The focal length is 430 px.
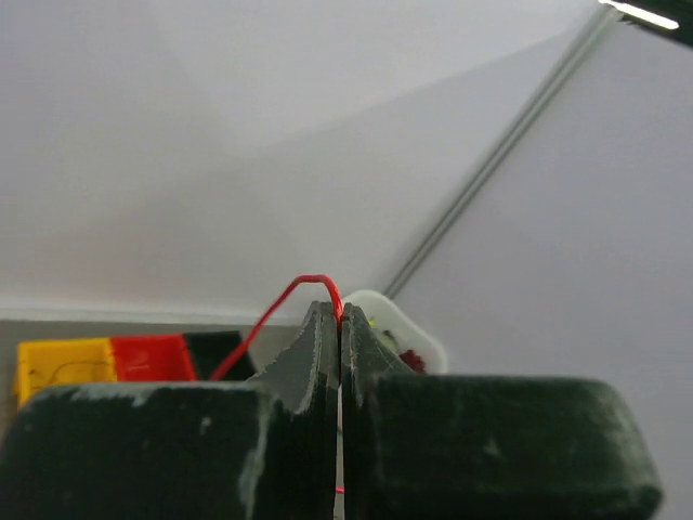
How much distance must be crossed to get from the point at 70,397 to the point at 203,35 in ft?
2.15

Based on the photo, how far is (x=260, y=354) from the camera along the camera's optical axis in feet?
3.09

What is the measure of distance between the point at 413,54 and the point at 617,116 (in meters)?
0.43

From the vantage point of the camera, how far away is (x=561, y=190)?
0.88 meters

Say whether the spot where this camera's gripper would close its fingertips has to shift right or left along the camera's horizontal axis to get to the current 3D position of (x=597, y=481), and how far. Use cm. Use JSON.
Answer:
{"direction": "right", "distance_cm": 2.1}

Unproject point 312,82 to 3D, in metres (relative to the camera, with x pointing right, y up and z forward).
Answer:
(-0.057, 0.292, 0.690)

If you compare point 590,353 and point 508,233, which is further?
point 508,233

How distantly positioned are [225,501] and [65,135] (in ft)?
2.32

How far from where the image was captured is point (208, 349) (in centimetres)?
82.8

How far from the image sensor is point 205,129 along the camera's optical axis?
26.26 inches

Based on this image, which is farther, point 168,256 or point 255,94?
point 168,256

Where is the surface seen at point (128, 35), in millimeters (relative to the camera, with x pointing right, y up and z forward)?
(-281, 291, 538)

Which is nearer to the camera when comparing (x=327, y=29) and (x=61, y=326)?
(x=327, y=29)

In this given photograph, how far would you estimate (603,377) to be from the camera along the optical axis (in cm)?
78.5

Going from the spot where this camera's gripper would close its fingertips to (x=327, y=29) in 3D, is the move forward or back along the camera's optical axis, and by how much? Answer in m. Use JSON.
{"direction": "forward", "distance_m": 0.492}

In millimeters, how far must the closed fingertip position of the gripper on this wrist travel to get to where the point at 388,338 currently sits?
925

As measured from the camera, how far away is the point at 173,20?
1.796ft

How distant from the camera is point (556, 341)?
33.73 inches

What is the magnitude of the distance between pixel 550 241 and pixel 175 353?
774 millimetres

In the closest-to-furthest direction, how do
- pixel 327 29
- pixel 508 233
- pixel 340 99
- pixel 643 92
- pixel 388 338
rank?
pixel 327 29, pixel 340 99, pixel 643 92, pixel 508 233, pixel 388 338

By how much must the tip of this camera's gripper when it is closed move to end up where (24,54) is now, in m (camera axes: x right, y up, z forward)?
(-0.387, 0.269, 0.358)

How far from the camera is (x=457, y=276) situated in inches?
41.44

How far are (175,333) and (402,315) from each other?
0.55 m

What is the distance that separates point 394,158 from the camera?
88.3 centimetres

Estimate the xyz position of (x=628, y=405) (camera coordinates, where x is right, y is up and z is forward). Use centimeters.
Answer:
(50.2, -25.6, 75.1)

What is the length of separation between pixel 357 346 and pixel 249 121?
2.164 ft

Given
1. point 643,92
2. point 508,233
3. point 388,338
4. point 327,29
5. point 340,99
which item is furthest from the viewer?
point 388,338
